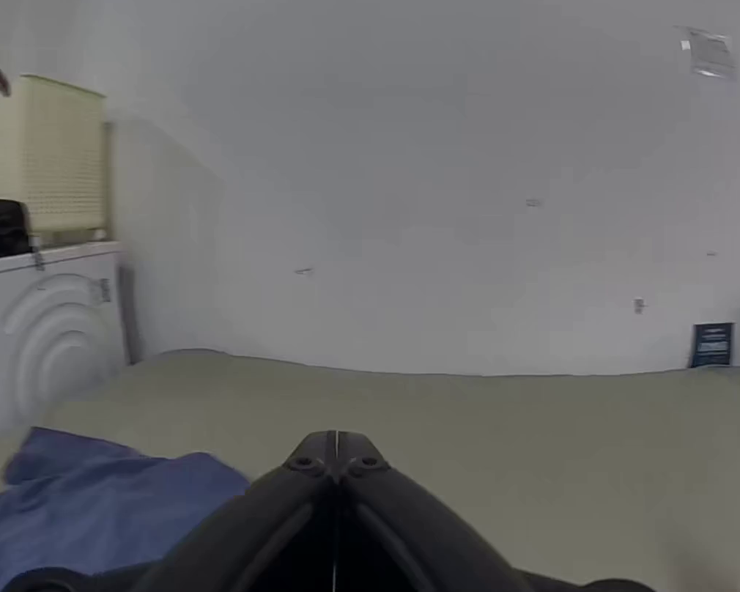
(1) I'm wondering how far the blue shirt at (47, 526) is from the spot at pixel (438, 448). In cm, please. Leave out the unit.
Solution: 64.4
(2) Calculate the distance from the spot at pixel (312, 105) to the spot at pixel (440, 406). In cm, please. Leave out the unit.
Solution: 86.4
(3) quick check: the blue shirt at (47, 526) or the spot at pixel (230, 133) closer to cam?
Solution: blue shirt at (47, 526)
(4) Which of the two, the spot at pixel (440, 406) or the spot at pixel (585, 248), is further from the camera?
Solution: spot at pixel (585, 248)
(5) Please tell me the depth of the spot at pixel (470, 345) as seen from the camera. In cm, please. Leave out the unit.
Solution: 114.5
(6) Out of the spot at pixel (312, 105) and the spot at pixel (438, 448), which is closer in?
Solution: spot at pixel (438, 448)
